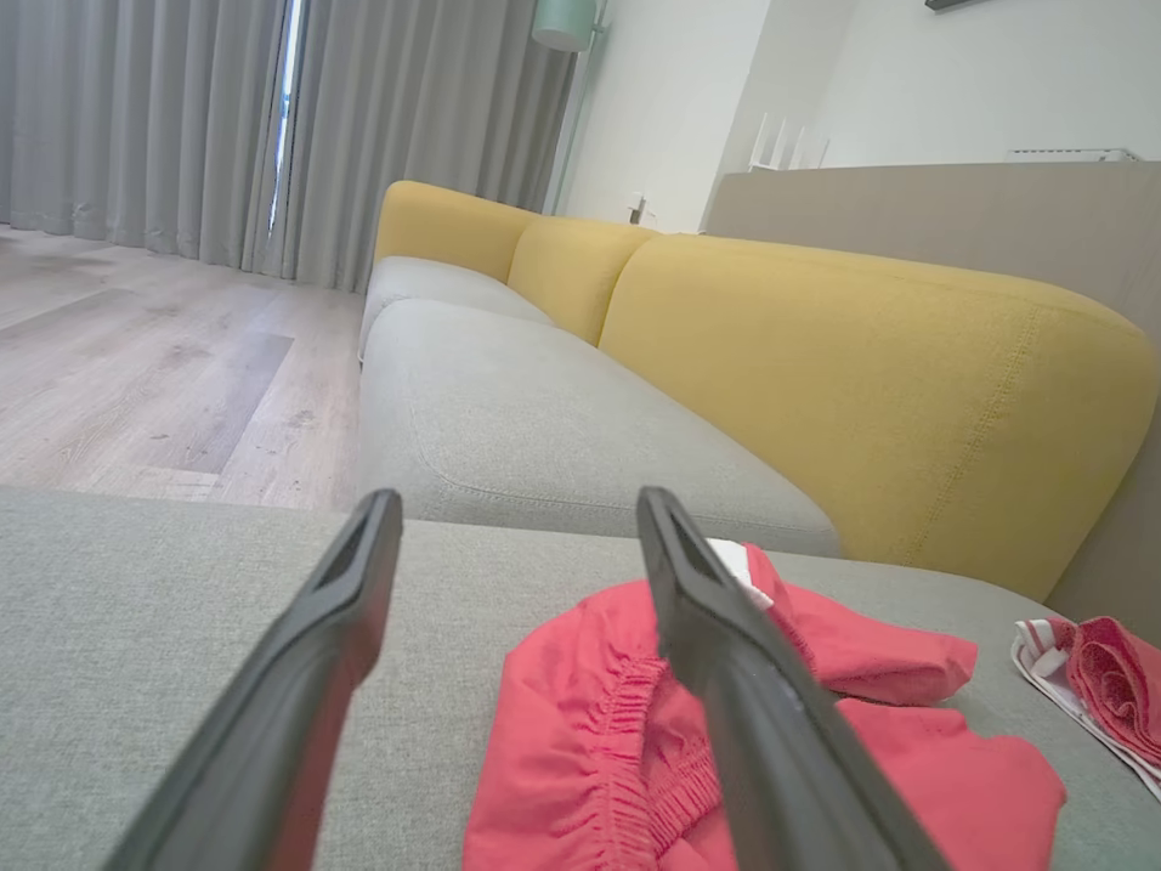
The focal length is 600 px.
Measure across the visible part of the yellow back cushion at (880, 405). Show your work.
Actual size ~ 109.3 cm
Edges: (600, 343), (1130, 461)
Size in pixels = sqrt((1130 - 600)**2 + (461 - 343)**2) = 543 px
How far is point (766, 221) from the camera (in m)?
1.556
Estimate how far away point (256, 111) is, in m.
2.974
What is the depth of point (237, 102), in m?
2.936
